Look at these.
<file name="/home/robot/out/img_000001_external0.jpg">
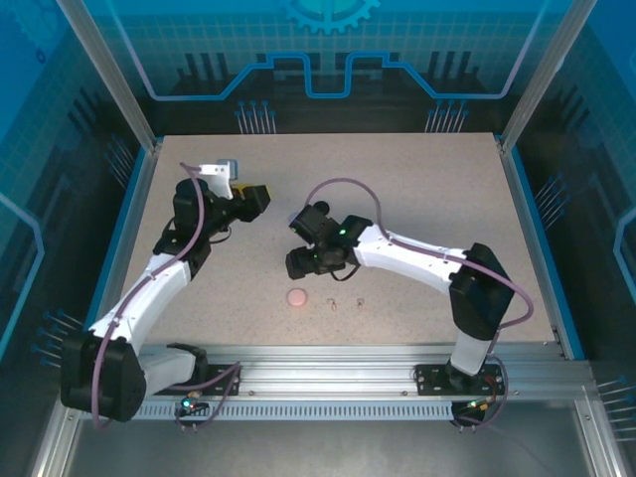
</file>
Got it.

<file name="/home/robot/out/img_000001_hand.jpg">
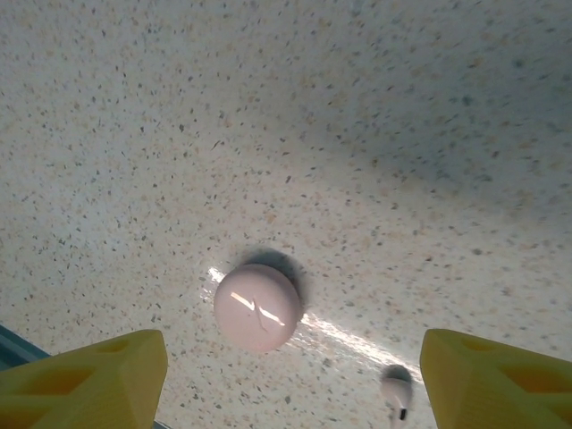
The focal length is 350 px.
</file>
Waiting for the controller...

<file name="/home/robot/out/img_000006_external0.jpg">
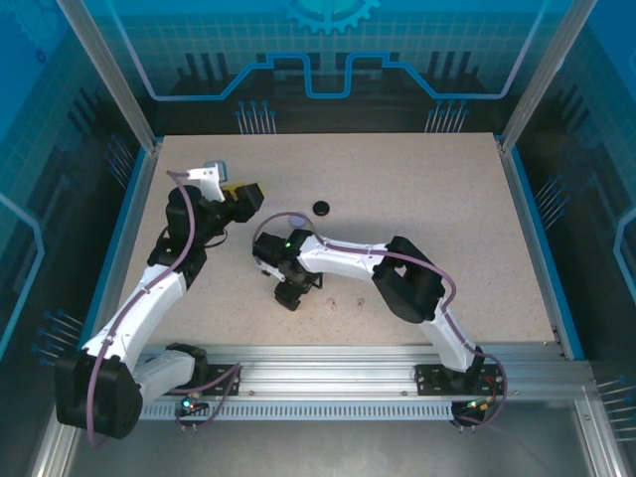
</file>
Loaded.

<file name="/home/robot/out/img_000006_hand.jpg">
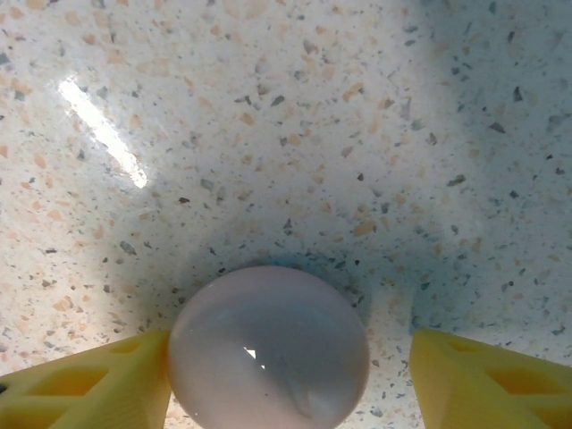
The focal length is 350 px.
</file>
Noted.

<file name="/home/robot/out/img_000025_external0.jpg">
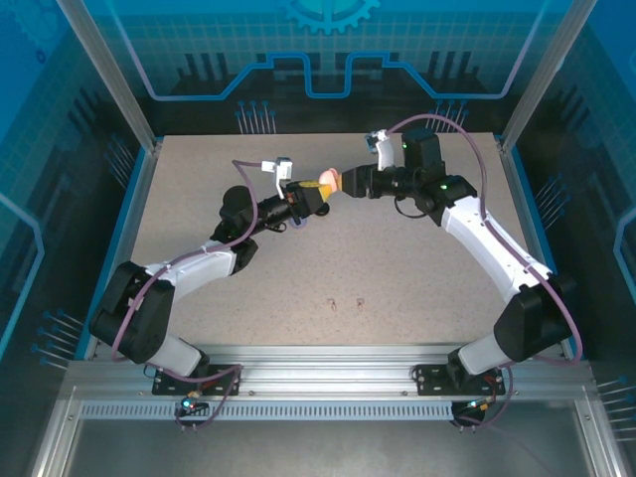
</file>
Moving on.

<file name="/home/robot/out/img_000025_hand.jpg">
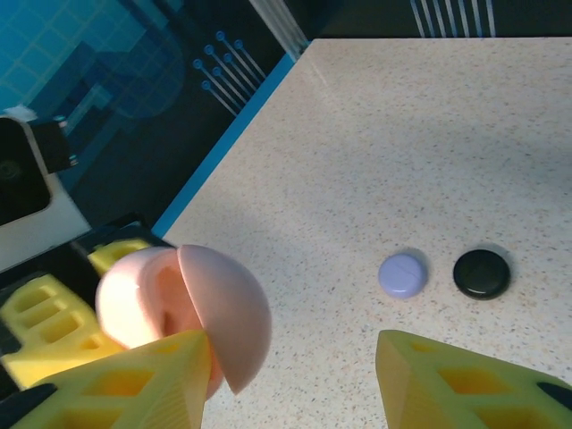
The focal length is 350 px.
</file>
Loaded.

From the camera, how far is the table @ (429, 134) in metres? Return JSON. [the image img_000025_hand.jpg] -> {"value_m": 0.457}
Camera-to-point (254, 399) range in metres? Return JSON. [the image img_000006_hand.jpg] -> {"value_m": 0.079}
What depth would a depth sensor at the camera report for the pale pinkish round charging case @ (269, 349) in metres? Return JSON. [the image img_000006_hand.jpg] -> {"value_m": 0.077}
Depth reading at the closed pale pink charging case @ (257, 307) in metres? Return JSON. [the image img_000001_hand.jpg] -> {"value_m": 0.189}
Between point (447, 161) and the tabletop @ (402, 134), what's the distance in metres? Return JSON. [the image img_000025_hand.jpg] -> {"value_m": 0.083}
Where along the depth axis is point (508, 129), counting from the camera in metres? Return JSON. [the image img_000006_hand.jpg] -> {"value_m": 0.078}
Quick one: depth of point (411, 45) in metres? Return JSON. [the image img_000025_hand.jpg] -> {"value_m": 0.560}
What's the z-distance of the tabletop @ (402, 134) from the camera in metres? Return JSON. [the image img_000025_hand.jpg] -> {"value_m": 0.481}
